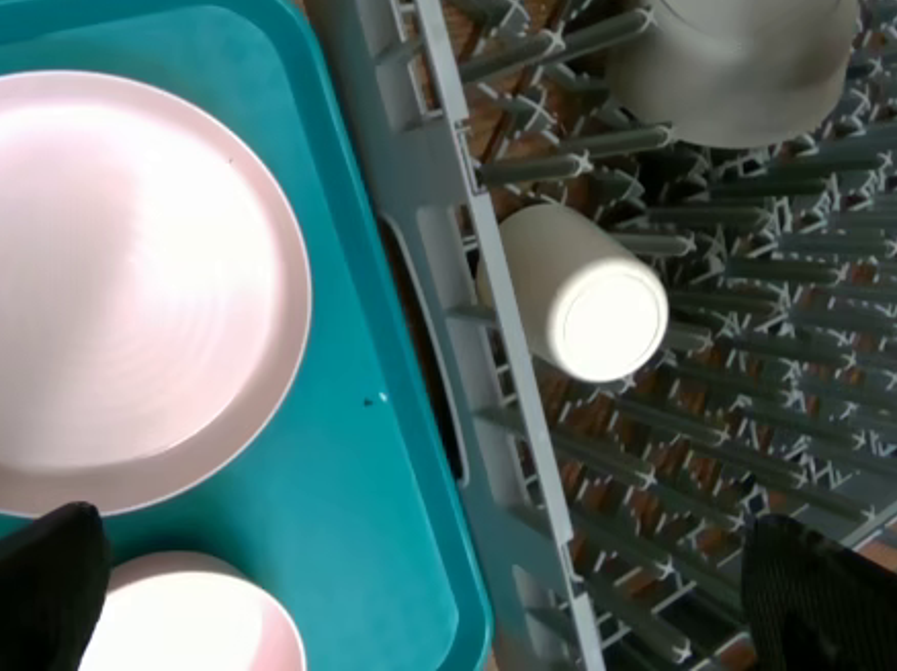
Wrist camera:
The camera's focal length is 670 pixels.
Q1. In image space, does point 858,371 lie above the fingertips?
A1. Yes.

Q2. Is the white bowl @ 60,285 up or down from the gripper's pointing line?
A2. Down.

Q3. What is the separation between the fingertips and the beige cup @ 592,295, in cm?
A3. 20.0 centimeters.

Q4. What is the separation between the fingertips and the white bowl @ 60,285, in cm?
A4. 25.1 centimeters.

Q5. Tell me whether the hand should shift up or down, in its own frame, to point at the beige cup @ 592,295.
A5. Down.

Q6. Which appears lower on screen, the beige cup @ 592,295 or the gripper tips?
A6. The gripper tips.

